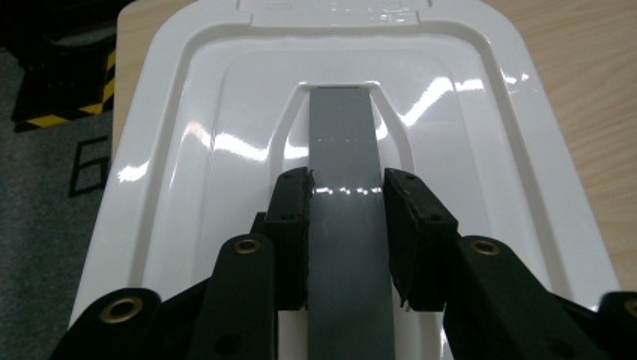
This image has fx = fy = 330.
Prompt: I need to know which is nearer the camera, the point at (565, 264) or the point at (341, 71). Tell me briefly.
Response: The point at (565, 264) is nearer.

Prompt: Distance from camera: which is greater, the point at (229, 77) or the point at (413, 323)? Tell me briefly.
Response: The farther one is the point at (229, 77).

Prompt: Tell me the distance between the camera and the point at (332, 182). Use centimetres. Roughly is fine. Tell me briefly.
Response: 10cm or so.

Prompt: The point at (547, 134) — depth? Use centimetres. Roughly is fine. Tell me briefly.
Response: 11cm or so.

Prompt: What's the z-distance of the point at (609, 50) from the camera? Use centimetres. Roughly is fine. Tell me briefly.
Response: It's roughly 25cm from the lens.

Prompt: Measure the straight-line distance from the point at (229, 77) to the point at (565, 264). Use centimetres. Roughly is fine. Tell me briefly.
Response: Just about 13cm.

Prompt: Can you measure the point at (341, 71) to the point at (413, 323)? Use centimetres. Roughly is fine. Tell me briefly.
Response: About 10cm apart.

